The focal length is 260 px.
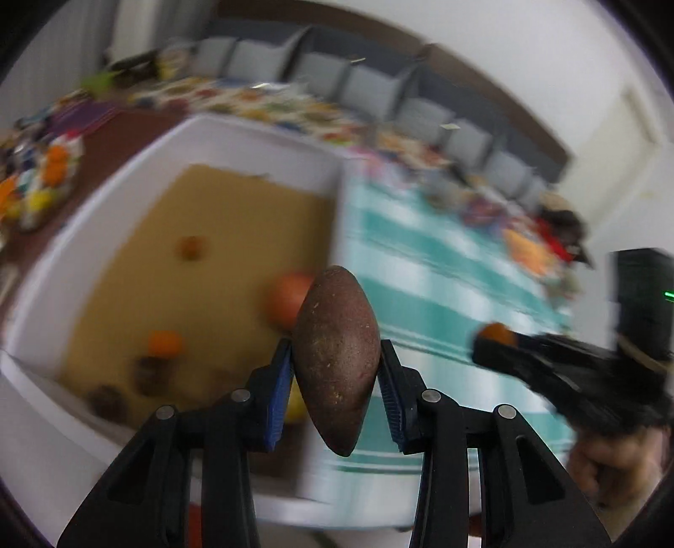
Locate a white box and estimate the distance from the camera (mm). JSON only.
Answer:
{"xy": [236, 139], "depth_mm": 387}

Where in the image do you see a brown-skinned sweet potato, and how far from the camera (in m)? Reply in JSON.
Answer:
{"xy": [335, 358], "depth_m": 0.107}

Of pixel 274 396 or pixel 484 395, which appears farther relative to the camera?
pixel 484 395

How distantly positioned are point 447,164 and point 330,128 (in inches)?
25.70

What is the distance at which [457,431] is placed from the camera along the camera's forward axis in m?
0.063

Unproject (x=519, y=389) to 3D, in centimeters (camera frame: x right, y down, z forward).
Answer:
(36.1, 21.5, 37.6)

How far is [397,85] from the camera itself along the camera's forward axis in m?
1.011

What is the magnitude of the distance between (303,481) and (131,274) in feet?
1.009

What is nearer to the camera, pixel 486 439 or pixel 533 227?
pixel 486 439

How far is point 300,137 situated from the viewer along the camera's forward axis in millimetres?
397

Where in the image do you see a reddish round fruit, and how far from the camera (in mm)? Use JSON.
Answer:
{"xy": [289, 302], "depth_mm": 269}

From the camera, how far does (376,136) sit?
99.4cm

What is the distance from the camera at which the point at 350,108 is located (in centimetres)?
110.3

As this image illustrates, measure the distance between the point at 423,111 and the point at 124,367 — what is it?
1453 millimetres

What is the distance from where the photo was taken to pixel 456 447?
0.187ft

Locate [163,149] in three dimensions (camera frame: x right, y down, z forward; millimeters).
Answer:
(-246, -188, 282)

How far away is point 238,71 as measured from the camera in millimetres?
935

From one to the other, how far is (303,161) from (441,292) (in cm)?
33.6

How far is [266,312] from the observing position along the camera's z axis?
307 mm

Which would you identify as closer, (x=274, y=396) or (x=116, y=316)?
(x=274, y=396)
